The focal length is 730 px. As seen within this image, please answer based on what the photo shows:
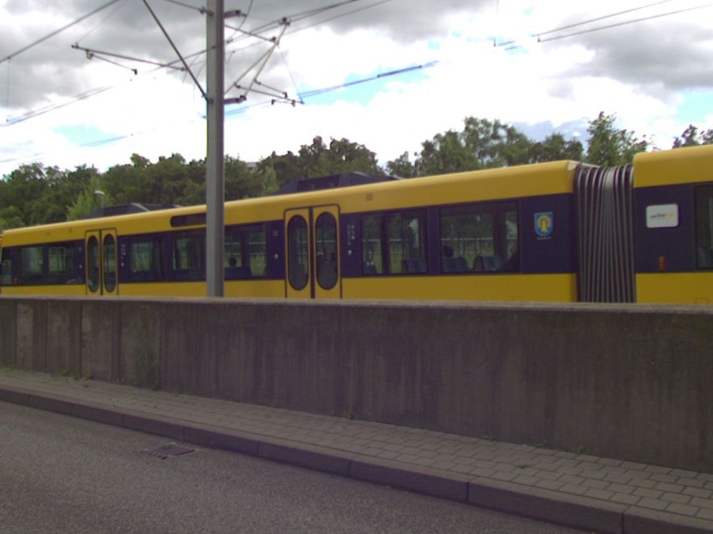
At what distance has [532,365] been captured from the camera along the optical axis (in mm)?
5572

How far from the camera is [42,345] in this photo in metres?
10.0

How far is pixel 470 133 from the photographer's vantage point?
170ft

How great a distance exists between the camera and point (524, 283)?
11.7 m

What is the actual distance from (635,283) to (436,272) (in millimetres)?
3243

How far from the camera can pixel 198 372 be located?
7.92m

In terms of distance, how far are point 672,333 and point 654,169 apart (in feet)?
21.2

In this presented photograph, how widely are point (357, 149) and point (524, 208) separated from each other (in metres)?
48.4

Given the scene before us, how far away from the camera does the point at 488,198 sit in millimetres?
12043

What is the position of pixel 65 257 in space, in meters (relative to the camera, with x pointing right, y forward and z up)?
(-8.05, 19.56, 0.24)

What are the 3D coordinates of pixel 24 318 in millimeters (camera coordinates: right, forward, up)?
(-4900, 10414, -733)

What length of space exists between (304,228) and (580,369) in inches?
372

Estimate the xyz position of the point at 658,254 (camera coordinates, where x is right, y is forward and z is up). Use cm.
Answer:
(429, 1071, 18)

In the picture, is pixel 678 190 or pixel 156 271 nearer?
pixel 678 190

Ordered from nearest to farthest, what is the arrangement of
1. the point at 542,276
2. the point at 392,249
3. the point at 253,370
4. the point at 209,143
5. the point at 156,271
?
1. the point at 253,370
2. the point at 542,276
3. the point at 392,249
4. the point at 209,143
5. the point at 156,271

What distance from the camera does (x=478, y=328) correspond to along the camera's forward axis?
590 centimetres

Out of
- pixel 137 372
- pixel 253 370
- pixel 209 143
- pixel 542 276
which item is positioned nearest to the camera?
pixel 253 370

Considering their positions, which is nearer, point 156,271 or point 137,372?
point 137,372

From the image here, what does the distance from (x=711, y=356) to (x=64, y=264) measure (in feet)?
58.9

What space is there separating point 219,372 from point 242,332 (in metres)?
0.55

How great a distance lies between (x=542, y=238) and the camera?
14.1 metres

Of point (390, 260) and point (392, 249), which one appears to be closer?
point (392, 249)

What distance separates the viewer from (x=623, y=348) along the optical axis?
5.21m
